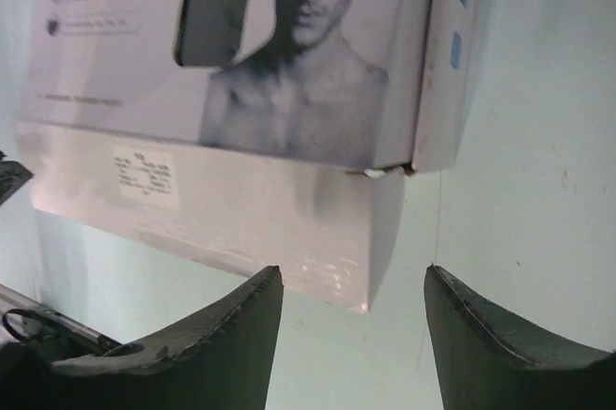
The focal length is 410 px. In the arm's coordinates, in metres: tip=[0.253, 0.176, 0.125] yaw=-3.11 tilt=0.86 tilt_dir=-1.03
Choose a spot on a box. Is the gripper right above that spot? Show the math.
Box: at (206, 136)
Spot straight below the gripper: (370, 265)
Offset right in the image ≈ -0.080 m
Offset up in the image ≈ 0.053 m
Image right, in the arm's axes = (cos(yaw), sin(yaw)) = (cos(-3.11), sin(-3.11)) = (-1.000, -0.032)
Image up, in the arm's axes = (-sin(yaw), cos(yaw)) = (0.032, -1.000)
Move = offset right × image right + offset up × image up = -0.080 × (-1.000, -0.032) + 0.053 × (0.032, -1.000) = (0.082, -0.050) m
Goal = tip + move = (0.253, 0.176) + (0.082, -0.050) = (0.335, 0.126) m
Length of the move = √(0.082² + (-0.050)²) = 0.096 m
Lined up (within 0.02 m)? 0.096 ≥ 0.02, so no
